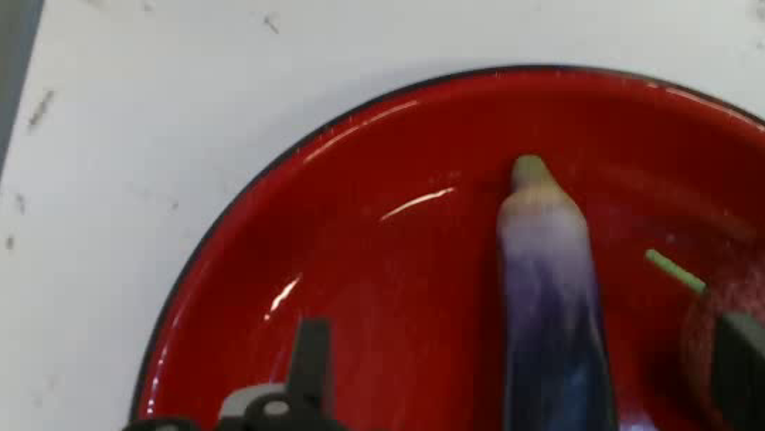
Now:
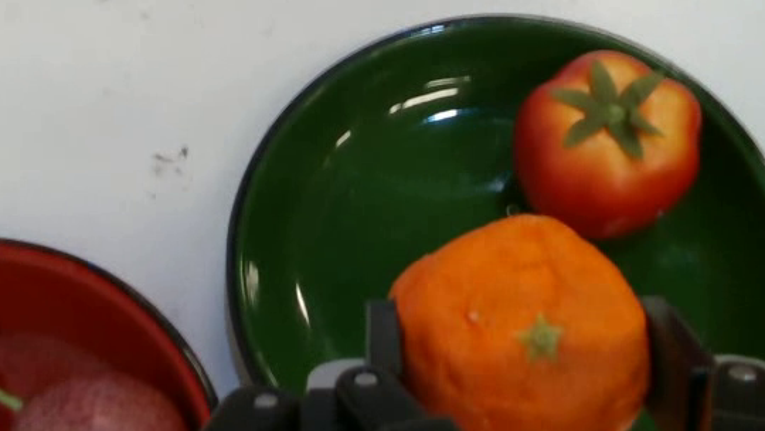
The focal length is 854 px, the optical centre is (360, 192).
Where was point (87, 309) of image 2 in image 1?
[736, 173]
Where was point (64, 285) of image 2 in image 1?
[713, 140]
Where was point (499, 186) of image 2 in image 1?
out of view
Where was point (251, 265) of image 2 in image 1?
out of view
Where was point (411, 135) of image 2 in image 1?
out of view
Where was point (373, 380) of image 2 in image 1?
on the gripper
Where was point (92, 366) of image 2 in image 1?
[719, 245]
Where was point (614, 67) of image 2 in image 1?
out of view
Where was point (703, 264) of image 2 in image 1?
out of view
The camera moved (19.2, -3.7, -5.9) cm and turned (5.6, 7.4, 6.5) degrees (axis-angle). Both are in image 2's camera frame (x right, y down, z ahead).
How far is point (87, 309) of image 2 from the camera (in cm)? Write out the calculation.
Match in image 1: (736, 173)
Lens distortion: small
Without the rotation = (736, 173) rotated by (-5.6, -7.4, -6.5) degrees = (611, 221)
Shift in x = 611 - 87 = 524 px
Pixels from centre = 611 - 360 = 251 px
Depth = (focal length * move right - pixels from centre * move ahead) / shift = (854 * 19.2 - 251 * (-5.9)) / 524 = (16396.8 - (-1480.9)) / 524 = 17877.7 / 524 = 34.1 cm
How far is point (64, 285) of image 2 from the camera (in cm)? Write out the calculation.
Match in image 1: (713, 140)
Lens distortion: small
Without the rotation = (713, 140) rotated by (-5.6, -7.4, -6.5) degrees = (586, 192)
Shift in x = 586 - 64 = 522 px
Pixels from centre = 586 - 360 = 226 px
Depth = (focal length * move right - pixels from centre * move ahead) / shift = (854 * 19.2 - 226 * (-5.9)) / 522 = (16396.8 - (-1333.4)) / 522 = 17730.2 / 522 = 34.0 cm
